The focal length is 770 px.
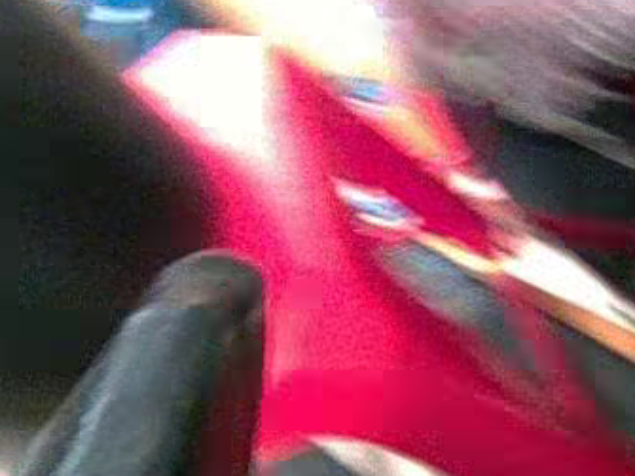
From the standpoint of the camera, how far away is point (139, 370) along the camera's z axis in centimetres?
6.8

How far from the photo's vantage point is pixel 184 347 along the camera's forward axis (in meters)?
0.071

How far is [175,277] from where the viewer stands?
0.282 feet

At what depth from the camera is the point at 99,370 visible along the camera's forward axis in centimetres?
7.1

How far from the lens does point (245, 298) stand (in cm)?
8.3

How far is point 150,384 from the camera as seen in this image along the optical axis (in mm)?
66

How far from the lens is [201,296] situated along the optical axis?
7.9 cm
